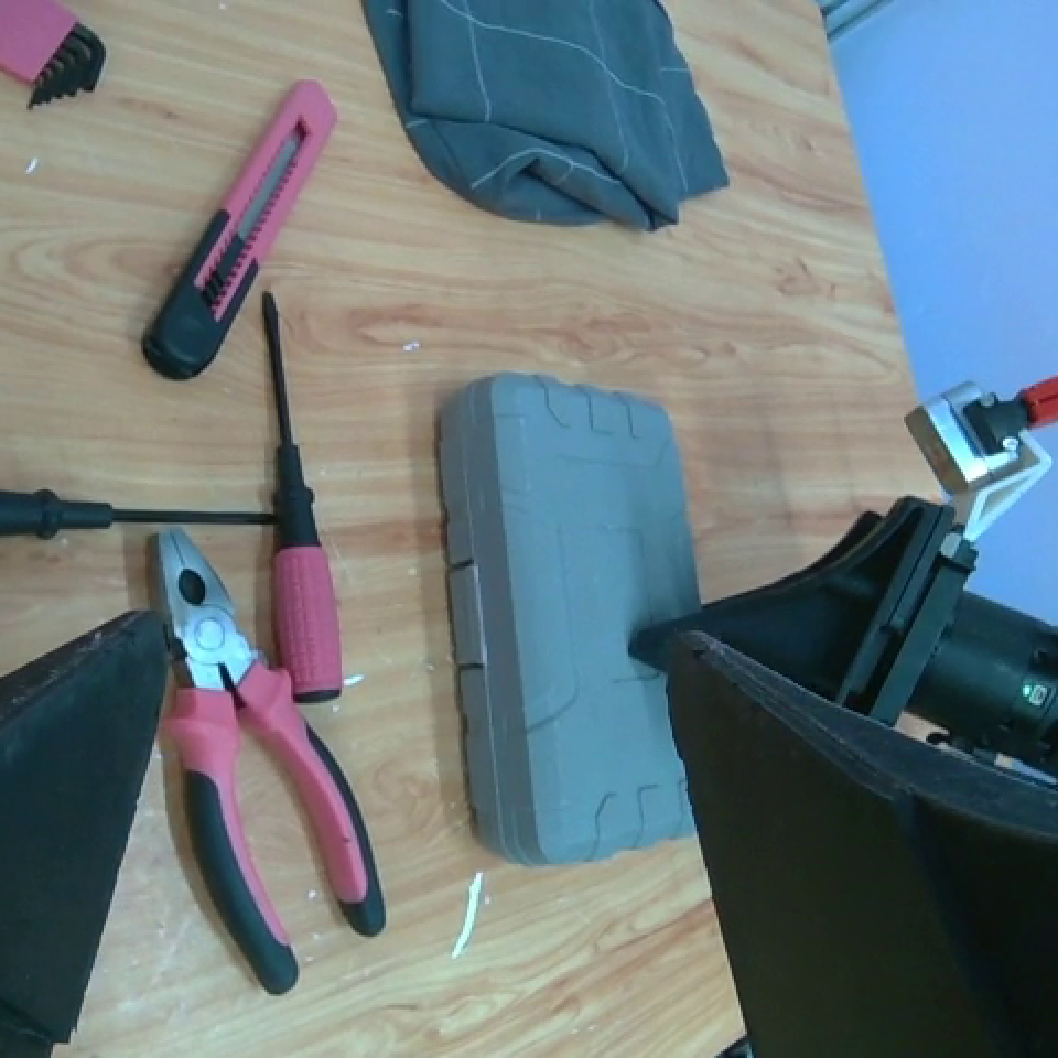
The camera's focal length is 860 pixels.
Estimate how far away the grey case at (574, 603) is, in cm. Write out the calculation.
True size ≈ 19.1 cm
Edges: (559, 382), (592, 857)
Apparent size = √((592 - 559)² + (857 - 382)²) = 476 px
Distance from the camera = focal length × true size / apparent size = 860 × 19.1 / 476 = 34.5 cm
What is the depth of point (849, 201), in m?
0.70
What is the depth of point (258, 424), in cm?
33.4
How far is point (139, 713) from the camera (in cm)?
13.8
